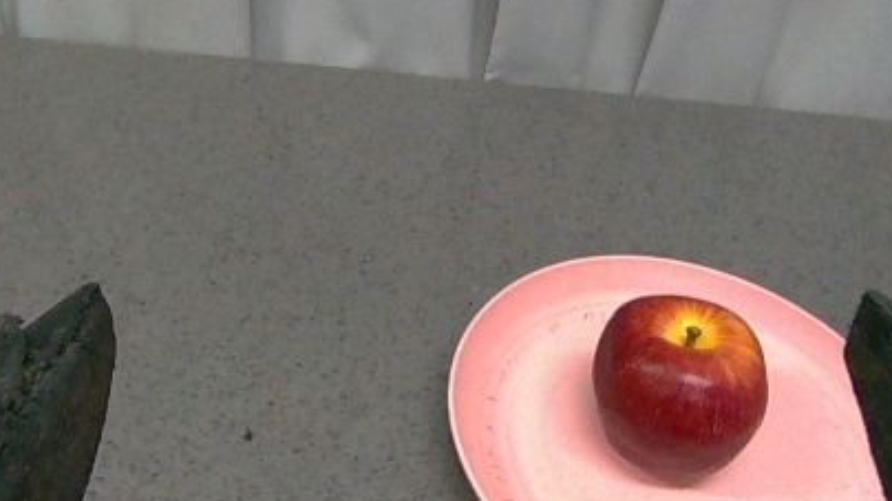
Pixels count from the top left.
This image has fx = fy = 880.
> From the camera's perspective, does the apple sit right or left of the hand?
right
> Does a 10 cm forward stroke of the gripper carry the fingertips past the apple?
nope
